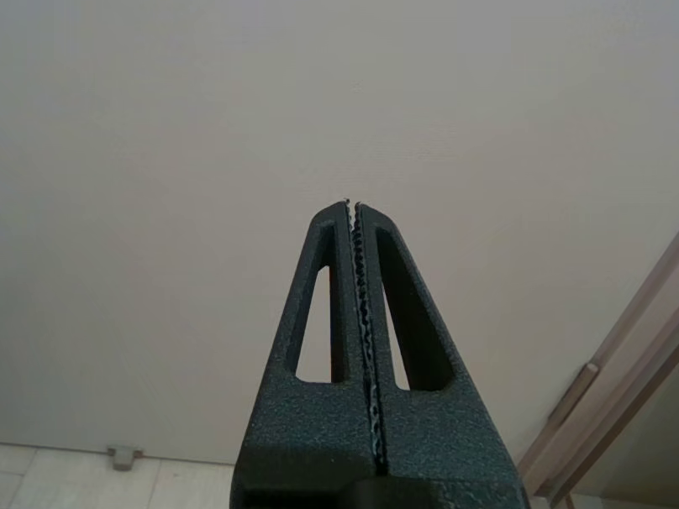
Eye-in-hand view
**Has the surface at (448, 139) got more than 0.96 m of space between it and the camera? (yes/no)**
No

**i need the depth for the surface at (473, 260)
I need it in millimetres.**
The surface at (473, 260) sits about 585 mm away.

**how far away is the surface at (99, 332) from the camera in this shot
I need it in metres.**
0.649 m.

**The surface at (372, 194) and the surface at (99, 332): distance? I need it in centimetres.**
It's about 38.3 cm.

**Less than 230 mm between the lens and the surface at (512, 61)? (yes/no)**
No

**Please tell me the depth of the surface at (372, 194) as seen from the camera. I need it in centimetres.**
Depth: 53.2 cm.

